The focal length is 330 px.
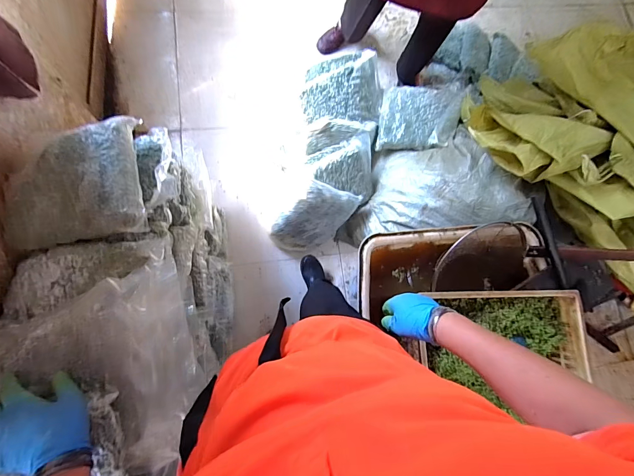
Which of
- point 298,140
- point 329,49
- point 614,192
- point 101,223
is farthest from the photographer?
point 329,49

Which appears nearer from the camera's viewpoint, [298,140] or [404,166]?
[404,166]

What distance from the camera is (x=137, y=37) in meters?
1.468

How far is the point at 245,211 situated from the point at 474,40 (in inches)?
53.03

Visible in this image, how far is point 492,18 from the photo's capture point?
1.649m

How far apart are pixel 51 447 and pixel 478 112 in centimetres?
120.2

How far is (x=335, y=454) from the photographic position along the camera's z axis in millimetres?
190

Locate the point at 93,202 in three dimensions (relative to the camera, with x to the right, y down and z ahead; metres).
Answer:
(-0.432, -0.069, 0.630)

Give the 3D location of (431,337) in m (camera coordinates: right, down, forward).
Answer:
(0.162, 0.140, 0.459)

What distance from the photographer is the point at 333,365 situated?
0.308 metres

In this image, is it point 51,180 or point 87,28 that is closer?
point 51,180

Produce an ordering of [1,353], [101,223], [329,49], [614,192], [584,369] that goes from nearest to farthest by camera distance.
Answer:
[1,353]
[101,223]
[584,369]
[614,192]
[329,49]

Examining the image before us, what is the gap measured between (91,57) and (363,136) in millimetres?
1128

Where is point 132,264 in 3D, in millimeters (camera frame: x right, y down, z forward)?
(-365, 52, 642)

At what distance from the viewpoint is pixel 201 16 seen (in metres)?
1.544

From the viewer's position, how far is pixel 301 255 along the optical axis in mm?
1297

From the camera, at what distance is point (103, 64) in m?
1.367

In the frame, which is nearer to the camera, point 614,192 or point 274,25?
point 614,192

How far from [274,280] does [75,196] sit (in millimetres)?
749

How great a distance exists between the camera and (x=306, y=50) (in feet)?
5.062

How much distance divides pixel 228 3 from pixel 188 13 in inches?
7.65

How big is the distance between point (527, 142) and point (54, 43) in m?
1.502

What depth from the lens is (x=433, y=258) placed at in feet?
3.138
